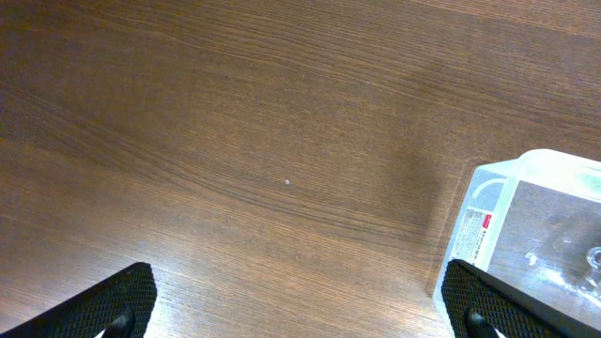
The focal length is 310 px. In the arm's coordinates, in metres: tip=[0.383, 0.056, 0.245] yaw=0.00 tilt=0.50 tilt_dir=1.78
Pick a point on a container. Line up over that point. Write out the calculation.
Container: pixel (527, 235)
Going straight down, the gripper lands at: (325, 206)
Gap right in the picture ≈ 0.217 m
Gap up in the picture ≈ -0.027 m
Picture right, in the arm's axes = (cos(yaw), sin(yaw)) = (cos(0.00), sin(0.00)) = (1.000, 0.000)
Picture up, in the arm's axes = (-sin(yaw), cos(yaw)) = (0.000, 1.000)
Move = gap right × picture right + gap up × picture up = 0.217 × (1.000, 0.000) + (-0.027) × (0.000, 1.000) = (0.217, -0.027) m
New position = tip + move = (0.383, 0.056) + (0.217, -0.027) = (0.600, 0.029) m
Length of the move = √(0.217² + (-0.027)²) = 0.219 m
Already lined up (within 0.02 m)? 0.219 ≥ 0.02, so no
